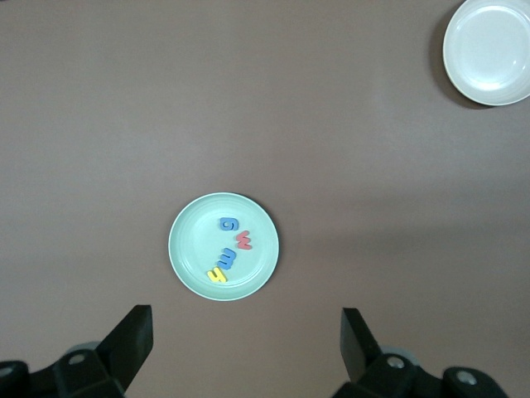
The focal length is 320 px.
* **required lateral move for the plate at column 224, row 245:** left
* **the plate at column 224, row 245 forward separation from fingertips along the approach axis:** 17.0 in
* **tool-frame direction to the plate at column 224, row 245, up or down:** down
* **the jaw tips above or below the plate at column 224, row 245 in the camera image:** below
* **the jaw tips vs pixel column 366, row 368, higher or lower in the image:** higher
